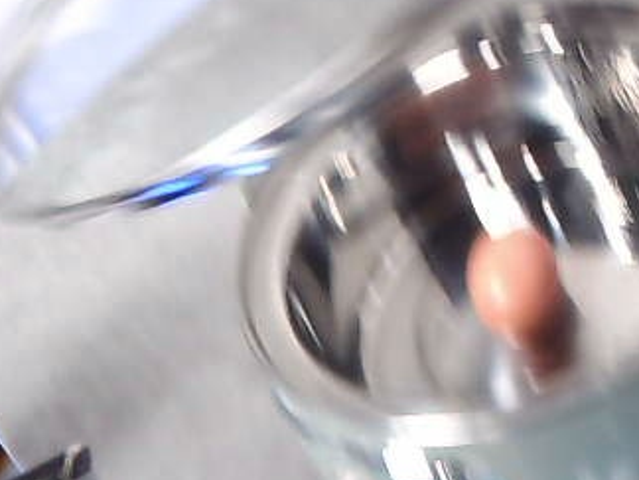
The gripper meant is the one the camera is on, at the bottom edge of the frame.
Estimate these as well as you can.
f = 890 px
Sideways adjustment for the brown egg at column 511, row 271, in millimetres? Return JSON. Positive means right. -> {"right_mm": 45}
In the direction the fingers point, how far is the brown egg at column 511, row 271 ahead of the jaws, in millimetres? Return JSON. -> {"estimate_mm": 257}
